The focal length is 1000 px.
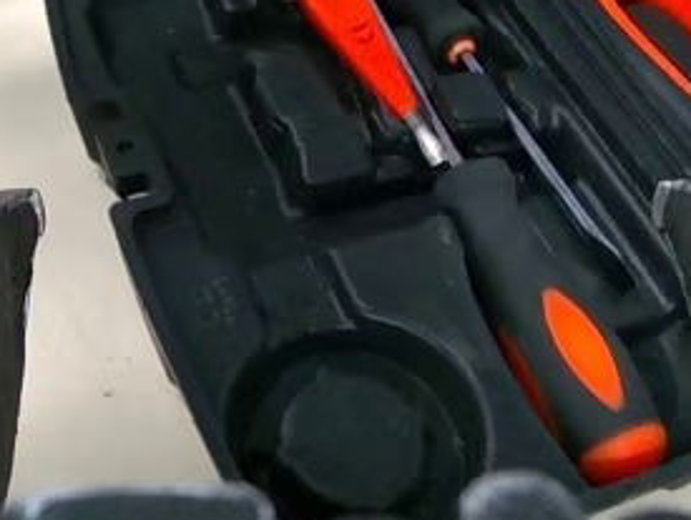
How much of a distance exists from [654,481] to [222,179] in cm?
12.6

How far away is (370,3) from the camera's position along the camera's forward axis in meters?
0.295

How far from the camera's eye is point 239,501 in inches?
1.96

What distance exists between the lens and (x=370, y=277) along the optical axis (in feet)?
0.797

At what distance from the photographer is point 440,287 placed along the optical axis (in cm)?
24.3

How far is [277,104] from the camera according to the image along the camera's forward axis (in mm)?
273

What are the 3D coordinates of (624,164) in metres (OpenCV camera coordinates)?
(0.074, -0.026, 0.270)

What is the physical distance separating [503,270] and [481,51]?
0.088 meters

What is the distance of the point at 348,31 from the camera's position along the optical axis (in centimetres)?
28.7

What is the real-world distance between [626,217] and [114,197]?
0.443 ft

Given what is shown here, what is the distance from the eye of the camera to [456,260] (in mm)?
249

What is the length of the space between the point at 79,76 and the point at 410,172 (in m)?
0.095

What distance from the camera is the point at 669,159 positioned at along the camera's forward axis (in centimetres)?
27.2

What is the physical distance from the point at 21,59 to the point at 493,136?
14.2 centimetres

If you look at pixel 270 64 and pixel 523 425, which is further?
pixel 270 64

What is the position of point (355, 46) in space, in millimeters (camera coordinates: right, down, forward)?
(3, -62, 285)

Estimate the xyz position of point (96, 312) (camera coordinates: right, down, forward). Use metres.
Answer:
(-0.062, 0.013, 0.246)

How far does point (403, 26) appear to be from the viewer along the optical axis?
12.09 inches

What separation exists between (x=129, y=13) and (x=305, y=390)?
0.135m

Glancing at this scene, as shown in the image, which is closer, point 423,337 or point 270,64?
point 423,337
